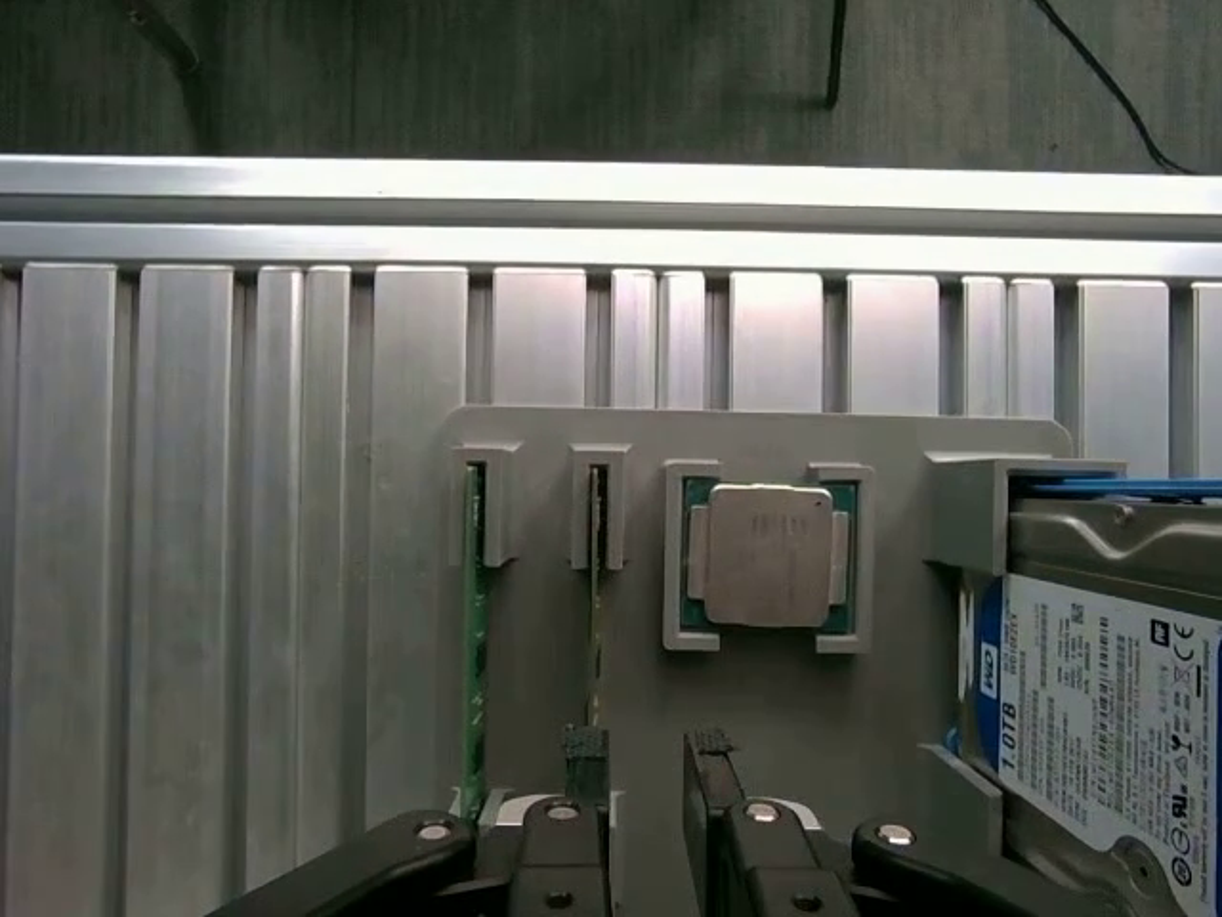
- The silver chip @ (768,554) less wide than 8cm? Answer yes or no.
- Yes.
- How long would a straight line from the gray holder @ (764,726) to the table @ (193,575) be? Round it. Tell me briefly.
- About 20cm.
